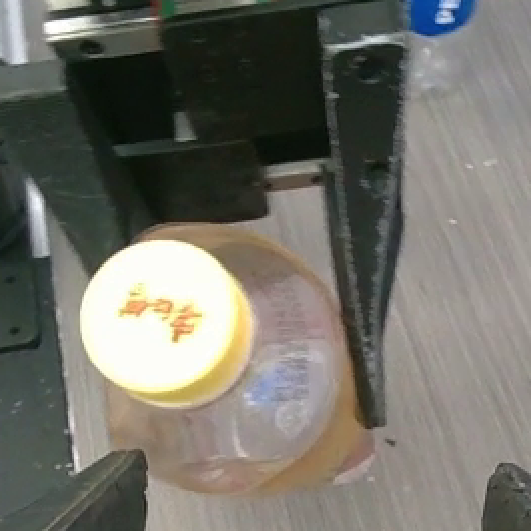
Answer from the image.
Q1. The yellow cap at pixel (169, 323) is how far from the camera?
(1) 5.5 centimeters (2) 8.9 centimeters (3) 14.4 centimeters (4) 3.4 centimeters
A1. 3

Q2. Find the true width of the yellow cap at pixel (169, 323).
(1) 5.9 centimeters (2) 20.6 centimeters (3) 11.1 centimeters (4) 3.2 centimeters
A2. 4

